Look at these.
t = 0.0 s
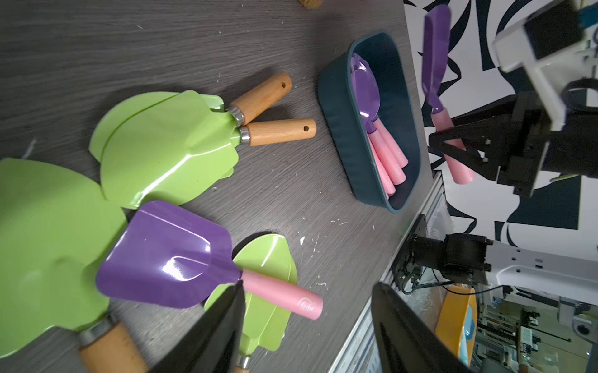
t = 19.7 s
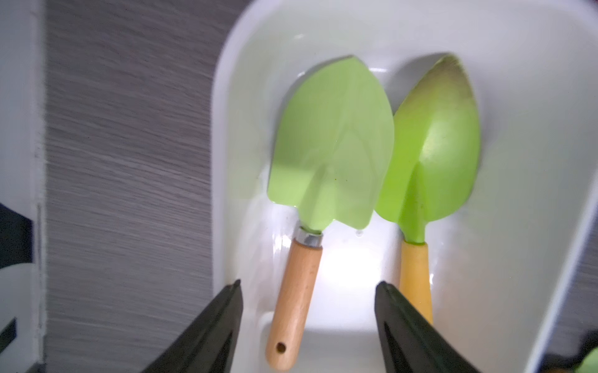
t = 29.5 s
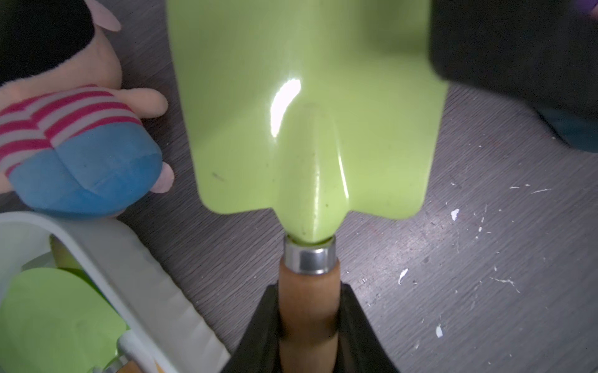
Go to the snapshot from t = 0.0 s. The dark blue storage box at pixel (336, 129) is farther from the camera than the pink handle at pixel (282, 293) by 74mm.
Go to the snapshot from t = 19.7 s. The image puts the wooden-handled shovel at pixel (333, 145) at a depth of 127mm.
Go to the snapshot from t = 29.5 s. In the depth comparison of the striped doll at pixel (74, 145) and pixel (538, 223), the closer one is the striped doll at pixel (74, 145).
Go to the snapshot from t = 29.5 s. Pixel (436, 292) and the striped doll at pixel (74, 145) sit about 304mm from each other.
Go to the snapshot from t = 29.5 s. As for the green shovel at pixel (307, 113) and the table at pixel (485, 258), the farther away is the table.
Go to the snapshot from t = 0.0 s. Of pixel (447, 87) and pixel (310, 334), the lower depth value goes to pixel (310, 334).
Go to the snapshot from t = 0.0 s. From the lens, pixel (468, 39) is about 505mm away.
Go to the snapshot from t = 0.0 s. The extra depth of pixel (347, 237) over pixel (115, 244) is 194mm.
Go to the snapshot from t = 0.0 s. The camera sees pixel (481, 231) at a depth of 675mm.
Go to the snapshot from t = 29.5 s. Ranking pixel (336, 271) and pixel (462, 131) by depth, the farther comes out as pixel (462, 131).
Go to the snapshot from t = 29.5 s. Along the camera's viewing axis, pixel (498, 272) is 199mm out.
